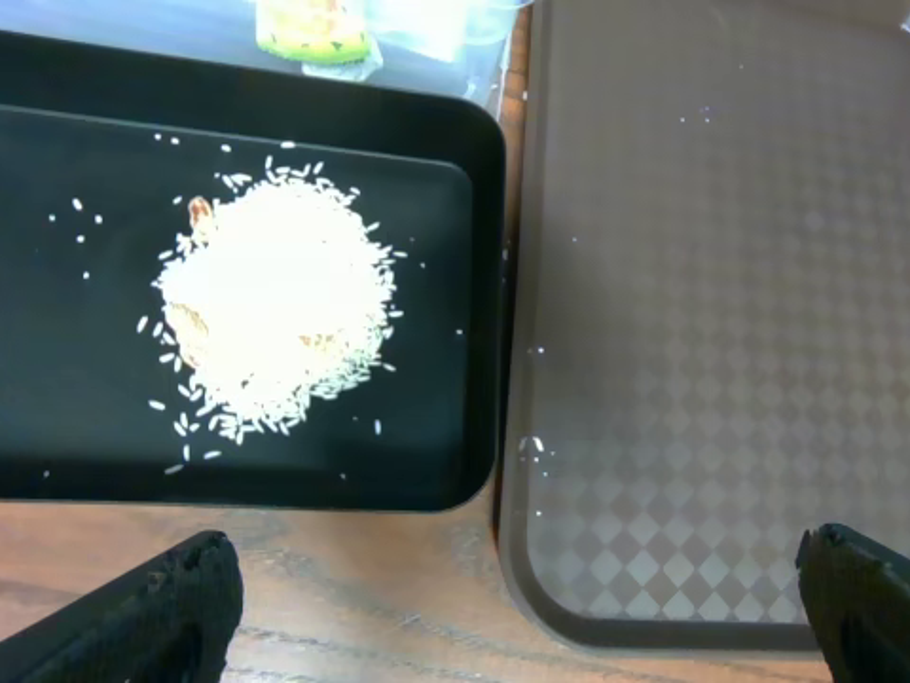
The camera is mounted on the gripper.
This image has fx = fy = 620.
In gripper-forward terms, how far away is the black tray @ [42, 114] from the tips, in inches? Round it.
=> 9 in
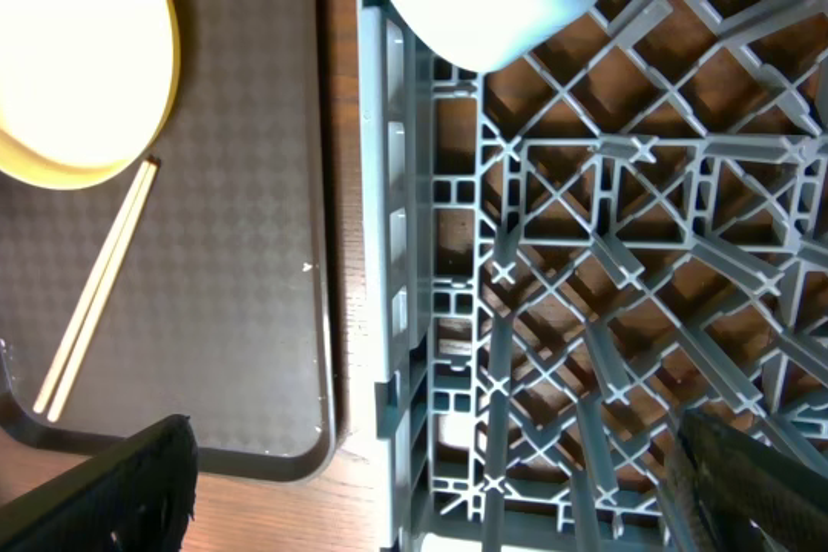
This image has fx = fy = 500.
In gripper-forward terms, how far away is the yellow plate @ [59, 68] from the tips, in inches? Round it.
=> 11 in
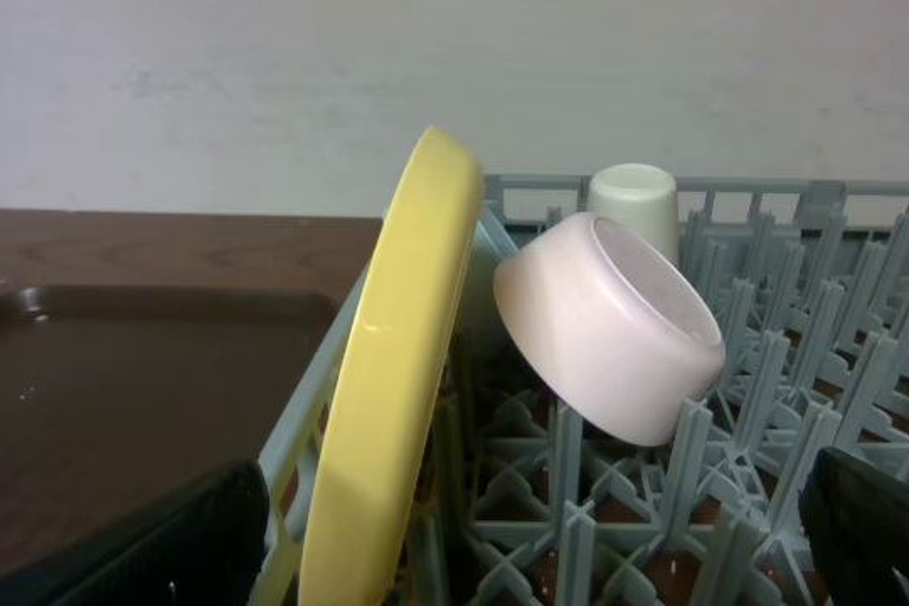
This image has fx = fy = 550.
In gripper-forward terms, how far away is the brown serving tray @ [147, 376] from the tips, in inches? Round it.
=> 10 in
